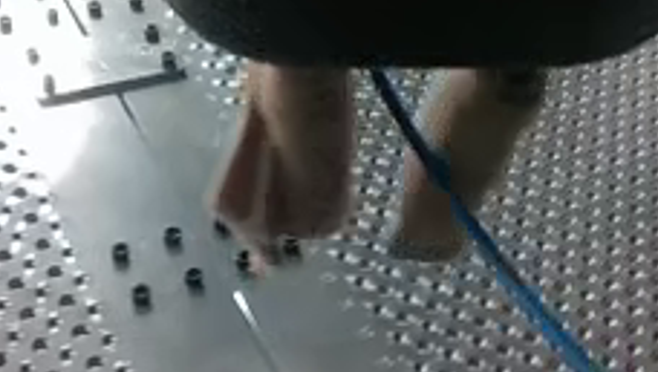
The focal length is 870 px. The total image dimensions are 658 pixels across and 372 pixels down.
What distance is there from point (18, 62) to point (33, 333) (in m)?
0.21

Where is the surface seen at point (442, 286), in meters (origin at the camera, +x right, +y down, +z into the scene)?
(0.065, 0.058, 0.503)

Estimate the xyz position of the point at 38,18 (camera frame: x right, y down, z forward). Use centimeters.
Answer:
(-19.9, -11.5, 60.1)

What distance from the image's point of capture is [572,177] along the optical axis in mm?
585

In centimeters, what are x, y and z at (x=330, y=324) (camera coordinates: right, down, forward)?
(0.1, 7.4, 47.2)

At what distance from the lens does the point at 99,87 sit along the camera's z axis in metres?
0.56

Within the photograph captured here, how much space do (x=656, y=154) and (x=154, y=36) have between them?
1.180ft

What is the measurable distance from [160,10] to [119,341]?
0.908 feet

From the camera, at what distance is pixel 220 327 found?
460 mm

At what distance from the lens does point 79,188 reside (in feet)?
1.67

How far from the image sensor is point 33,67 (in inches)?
22.32

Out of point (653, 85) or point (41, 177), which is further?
point (653, 85)

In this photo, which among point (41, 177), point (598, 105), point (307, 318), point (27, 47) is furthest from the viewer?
point (598, 105)

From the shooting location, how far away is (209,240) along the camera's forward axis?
0.50 m

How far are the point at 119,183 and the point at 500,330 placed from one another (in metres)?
0.23

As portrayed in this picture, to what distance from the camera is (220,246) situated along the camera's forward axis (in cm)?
49.5

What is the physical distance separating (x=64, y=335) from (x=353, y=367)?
146 mm

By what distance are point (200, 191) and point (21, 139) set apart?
0.11 m

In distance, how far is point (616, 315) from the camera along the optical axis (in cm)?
50.8

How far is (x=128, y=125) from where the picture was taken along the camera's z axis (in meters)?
0.55

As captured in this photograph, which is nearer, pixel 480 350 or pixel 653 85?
pixel 480 350

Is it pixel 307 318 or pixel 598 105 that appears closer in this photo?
pixel 307 318

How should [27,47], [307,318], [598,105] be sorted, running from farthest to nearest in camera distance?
[598,105], [27,47], [307,318]
